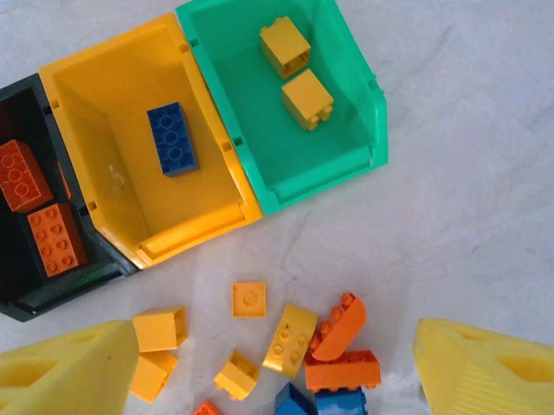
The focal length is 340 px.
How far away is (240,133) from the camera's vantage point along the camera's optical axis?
0.853 ft

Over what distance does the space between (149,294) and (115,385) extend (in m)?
0.27

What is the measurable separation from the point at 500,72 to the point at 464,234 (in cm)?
16.7

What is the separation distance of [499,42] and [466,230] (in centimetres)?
19.3

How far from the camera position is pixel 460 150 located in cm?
33.0

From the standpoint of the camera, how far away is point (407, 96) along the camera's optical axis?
13.26 inches

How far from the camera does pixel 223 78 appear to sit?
34.3 centimetres

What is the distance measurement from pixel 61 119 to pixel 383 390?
0.36 metres

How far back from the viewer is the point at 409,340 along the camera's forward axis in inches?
12.49

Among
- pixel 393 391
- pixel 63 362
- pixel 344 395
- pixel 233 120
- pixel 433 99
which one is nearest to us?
pixel 63 362

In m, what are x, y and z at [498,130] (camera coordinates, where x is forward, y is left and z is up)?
(0.330, -0.222, 0.077)

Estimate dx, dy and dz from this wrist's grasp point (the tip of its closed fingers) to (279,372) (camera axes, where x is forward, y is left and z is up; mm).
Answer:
(215, -6, -114)

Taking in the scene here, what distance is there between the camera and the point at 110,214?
0.27m

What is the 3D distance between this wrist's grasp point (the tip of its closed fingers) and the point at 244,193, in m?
0.19

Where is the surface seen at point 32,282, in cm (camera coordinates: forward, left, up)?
(32.3, 23.0, -7.1)

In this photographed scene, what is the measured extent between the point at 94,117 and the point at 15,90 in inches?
2.41

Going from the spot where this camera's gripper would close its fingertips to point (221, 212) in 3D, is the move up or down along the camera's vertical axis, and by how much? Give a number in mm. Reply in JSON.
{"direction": "up", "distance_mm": 32}

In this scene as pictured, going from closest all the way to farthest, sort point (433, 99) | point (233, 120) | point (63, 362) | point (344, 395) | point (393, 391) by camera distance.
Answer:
point (63, 362)
point (233, 120)
point (344, 395)
point (393, 391)
point (433, 99)

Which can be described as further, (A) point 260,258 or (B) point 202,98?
(A) point 260,258

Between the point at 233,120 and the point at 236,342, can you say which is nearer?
the point at 233,120

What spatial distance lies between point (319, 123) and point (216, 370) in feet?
0.85

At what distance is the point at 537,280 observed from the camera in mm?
316

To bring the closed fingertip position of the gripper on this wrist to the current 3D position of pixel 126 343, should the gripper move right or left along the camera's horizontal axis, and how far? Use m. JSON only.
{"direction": "left", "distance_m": 0.039}

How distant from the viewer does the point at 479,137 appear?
33.0 cm

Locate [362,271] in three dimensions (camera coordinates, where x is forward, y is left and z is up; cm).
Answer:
(32.5, -8.6, -6.1)

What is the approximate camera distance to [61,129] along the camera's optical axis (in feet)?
0.87

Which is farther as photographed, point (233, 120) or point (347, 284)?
point (347, 284)
